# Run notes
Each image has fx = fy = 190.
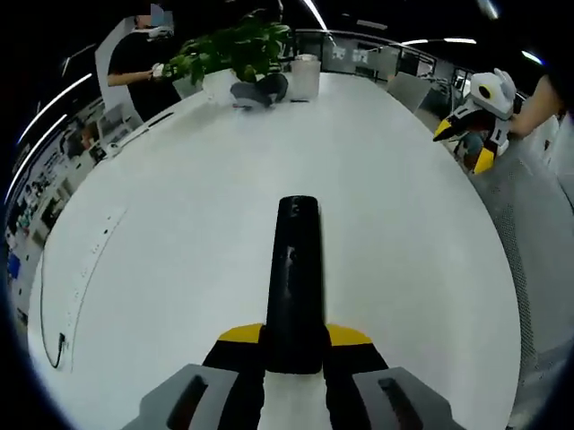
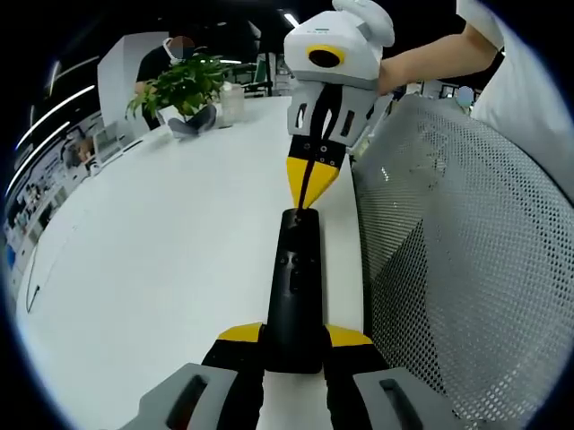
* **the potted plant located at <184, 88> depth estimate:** 15.4 inches
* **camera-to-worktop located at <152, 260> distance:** 6.5 inches
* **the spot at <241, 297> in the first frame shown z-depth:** 5.5 inches
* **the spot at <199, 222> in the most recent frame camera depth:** 8.1 inches
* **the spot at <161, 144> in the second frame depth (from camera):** 19.3 inches
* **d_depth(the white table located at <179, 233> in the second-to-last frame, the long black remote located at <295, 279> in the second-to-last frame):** 2.3 inches
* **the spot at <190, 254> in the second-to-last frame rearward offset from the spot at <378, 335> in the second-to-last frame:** 1.8 inches
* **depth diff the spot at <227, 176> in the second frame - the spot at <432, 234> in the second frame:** 5.9 inches
